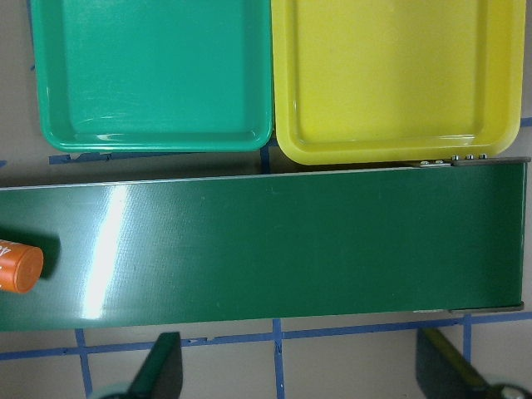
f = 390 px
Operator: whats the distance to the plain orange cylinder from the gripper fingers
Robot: 325 mm
